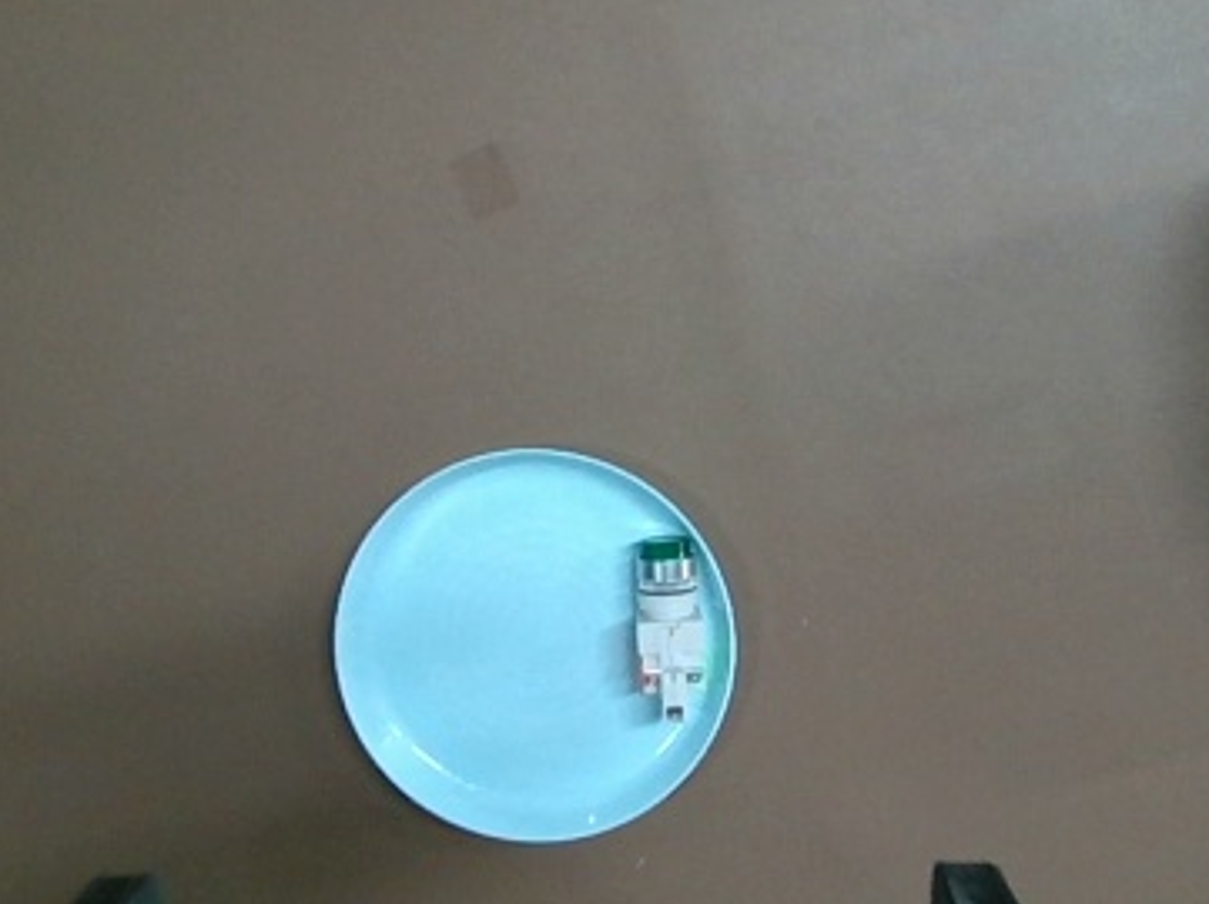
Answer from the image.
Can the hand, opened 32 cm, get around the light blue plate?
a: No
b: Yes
b: Yes
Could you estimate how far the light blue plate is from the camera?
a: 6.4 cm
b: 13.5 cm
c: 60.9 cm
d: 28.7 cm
c: 60.9 cm
